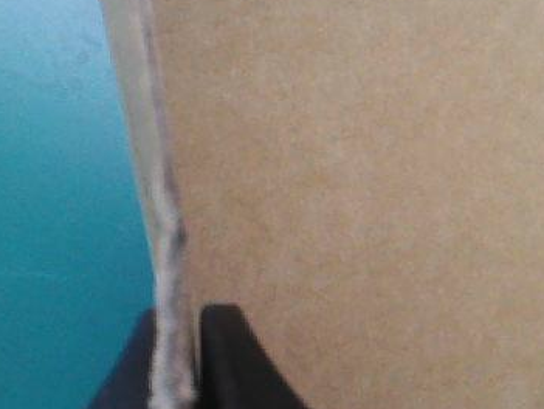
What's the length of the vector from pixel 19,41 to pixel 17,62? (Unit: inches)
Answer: 0.4in
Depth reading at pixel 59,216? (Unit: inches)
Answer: 12.5in
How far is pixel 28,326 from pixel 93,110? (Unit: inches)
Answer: 3.8in
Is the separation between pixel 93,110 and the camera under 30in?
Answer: Yes
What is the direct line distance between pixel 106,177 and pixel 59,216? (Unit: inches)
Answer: 1.1in
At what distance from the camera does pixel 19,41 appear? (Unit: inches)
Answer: 12.4in
